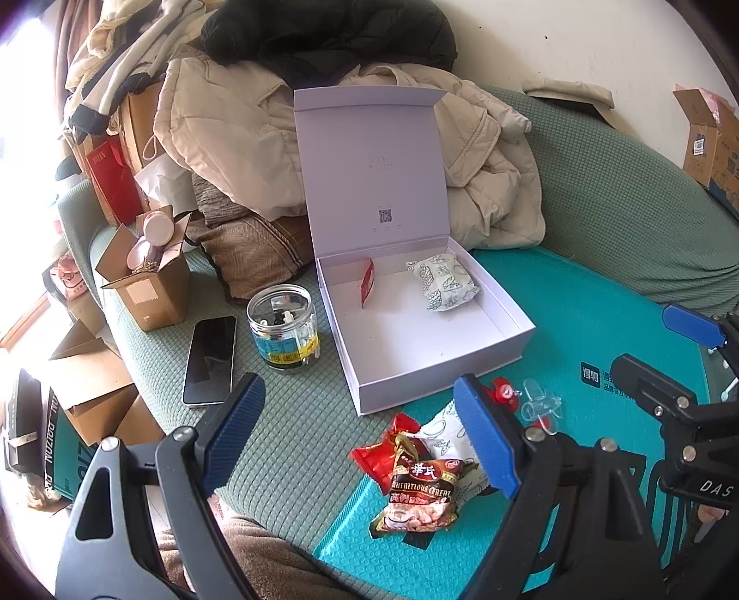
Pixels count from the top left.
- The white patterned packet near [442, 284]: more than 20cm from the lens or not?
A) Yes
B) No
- A
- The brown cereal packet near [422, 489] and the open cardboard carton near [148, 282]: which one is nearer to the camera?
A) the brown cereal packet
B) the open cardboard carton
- A
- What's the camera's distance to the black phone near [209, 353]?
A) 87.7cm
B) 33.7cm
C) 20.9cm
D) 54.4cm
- B
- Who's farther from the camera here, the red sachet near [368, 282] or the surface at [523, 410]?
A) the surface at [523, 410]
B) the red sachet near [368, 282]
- B
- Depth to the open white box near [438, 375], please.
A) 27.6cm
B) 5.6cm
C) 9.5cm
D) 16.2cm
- A
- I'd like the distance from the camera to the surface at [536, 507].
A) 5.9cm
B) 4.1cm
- B
